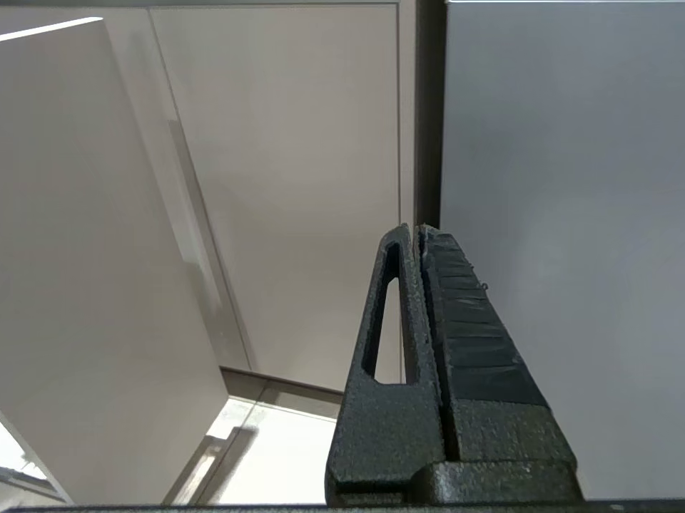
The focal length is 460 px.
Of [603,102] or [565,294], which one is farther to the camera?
[565,294]

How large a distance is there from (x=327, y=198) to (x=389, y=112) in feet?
0.500

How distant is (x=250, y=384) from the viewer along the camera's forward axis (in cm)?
102.6

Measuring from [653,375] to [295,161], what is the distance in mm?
521

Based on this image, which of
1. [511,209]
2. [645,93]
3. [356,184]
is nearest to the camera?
[645,93]

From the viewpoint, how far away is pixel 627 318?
0.479m

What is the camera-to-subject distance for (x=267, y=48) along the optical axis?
1.768 ft

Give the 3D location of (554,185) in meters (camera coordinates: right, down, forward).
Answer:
(0.207, -0.070, 0.429)

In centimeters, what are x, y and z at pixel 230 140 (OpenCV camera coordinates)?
(-15.3, -15.8, 63.4)

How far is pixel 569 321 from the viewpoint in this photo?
1.667ft

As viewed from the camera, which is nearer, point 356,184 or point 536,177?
point 536,177

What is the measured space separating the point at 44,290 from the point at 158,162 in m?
0.277

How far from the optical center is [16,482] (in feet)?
2.510

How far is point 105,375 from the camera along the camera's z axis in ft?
1.929

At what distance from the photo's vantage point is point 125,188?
57.1cm

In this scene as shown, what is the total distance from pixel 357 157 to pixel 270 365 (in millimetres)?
499

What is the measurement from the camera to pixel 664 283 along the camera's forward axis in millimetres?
439

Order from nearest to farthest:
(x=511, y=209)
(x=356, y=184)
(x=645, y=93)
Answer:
(x=645, y=93) < (x=511, y=209) < (x=356, y=184)

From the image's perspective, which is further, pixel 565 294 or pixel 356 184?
pixel 356 184

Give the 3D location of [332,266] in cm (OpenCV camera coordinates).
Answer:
(-1.6, 1.5, 69.9)

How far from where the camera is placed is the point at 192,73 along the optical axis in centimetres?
59.3

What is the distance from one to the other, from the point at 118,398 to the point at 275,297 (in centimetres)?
27.3

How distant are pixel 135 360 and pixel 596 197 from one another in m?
0.606
